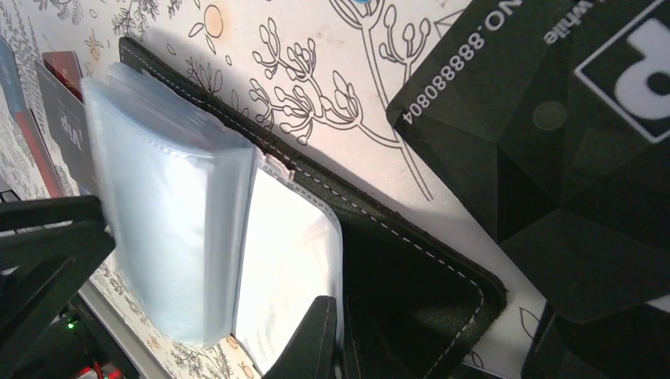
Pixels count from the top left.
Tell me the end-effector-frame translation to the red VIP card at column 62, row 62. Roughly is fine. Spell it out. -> Left: sixteen centimetres; up: six centimetres; forward: twelve centimetres
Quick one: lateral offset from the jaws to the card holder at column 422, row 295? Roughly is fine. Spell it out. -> Right: two centimetres
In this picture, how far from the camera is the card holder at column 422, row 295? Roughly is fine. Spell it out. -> Eight centimetres
